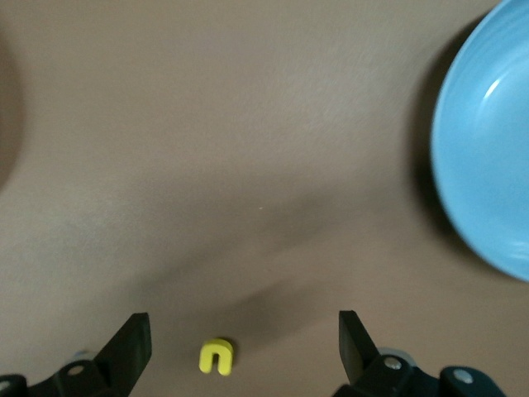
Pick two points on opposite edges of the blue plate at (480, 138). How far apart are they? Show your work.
True span ≈ 13.9 cm
Edge pixels: (480, 24), (480, 255)
Apparent span = 255 - 24 = 231 px
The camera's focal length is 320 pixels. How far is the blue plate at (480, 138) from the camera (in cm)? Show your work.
Distance from the camera = focal length × true span / apparent span = 320 × 13.9 / 231 = 19.3 cm
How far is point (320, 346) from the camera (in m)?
0.24
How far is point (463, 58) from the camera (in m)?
0.19
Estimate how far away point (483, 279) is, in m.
0.23
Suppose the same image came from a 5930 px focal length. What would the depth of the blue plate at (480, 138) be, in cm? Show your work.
Distance from the camera = focal length × true span / apparent span = 5930 × 13.9 / 231 = 356.8 cm
